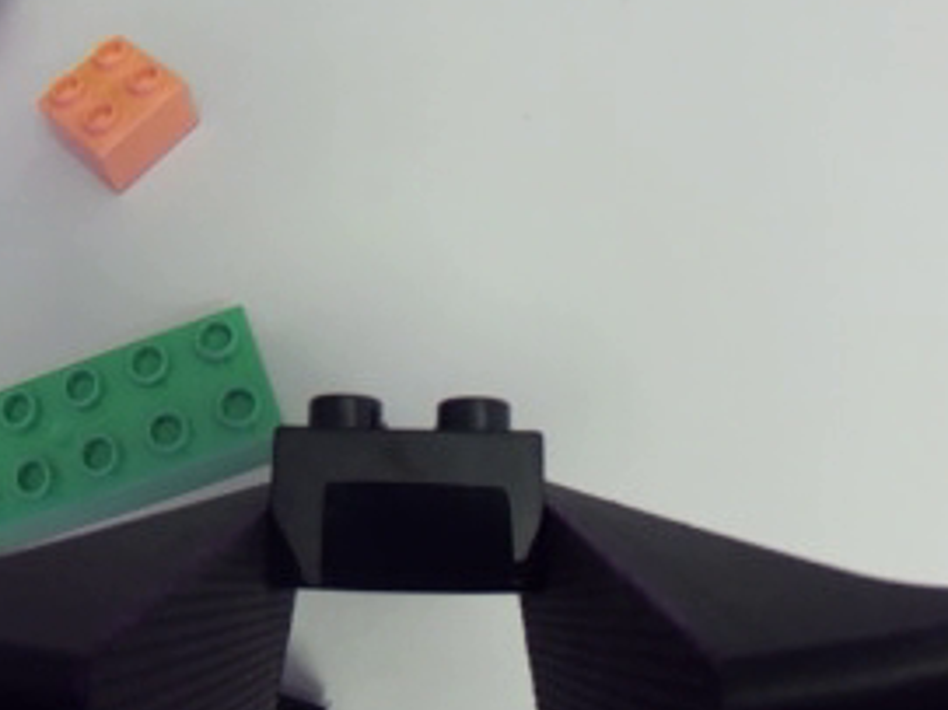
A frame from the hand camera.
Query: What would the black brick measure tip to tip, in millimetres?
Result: about 34 millimetres
